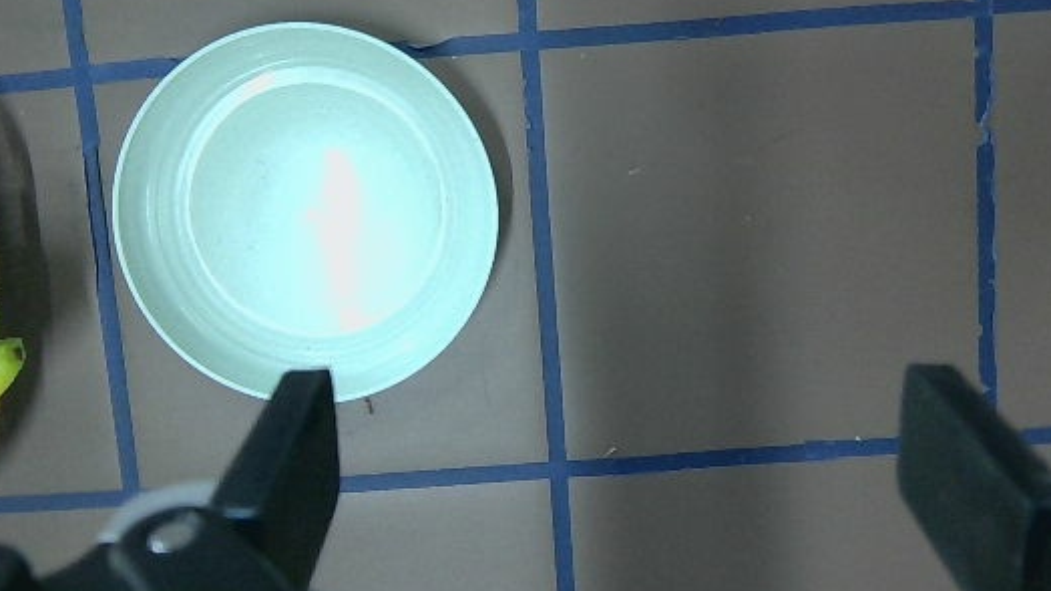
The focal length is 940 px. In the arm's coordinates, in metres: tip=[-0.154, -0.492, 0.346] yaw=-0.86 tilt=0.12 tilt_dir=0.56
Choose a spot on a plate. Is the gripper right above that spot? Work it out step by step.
Plate: at (306, 193)
Where the gripper would land: (575, 175)
Error right in the picture ≈ -0.143 m
Error up in the picture ≈ -0.006 m
Picture right, in the arm's axes = (cos(yaw), sin(yaw)) = (cos(-0.86), sin(-0.86)) = (0.652, -0.758)
Picture up, in the arm's axes = (-sin(yaw), cos(yaw)) = (0.758, 0.652)
Move = error right × picture right + error up × picture up = -0.143 × (0.652, -0.758) + (-0.006) × (0.758, 0.652) = (-0.098, 0.104) m
Target = tip + move = (-0.154, -0.492) + (-0.098, 0.104) = (-0.252, -0.388) m
Distance to move = √((-0.098)² + 0.104²) = 0.143 m
Lined up (within 0.02 m)? 0.143 ≥ 0.02, so no
